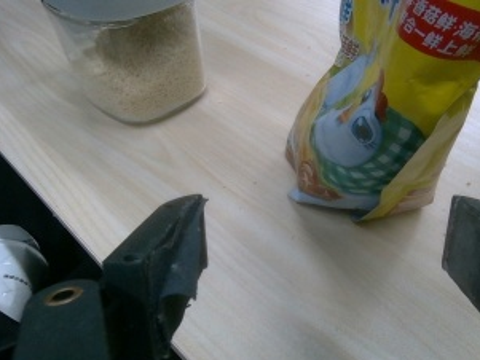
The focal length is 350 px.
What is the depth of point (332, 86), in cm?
15.2
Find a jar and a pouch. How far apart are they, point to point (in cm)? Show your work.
Jar: at (134, 64), depth ≈ 20.1 cm
Pouch: at (389, 102), depth ≈ 10.2 cm
Offset in the image plane ≈ 13.0 cm
Depth offset = 20.1 - 10.2 = 9.9 cm
Distance = √(offset in the image plane² + depth offset²) = √(13.0² + 9.9²) = 16.3 cm
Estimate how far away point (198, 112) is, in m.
0.244
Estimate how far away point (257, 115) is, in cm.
24.6
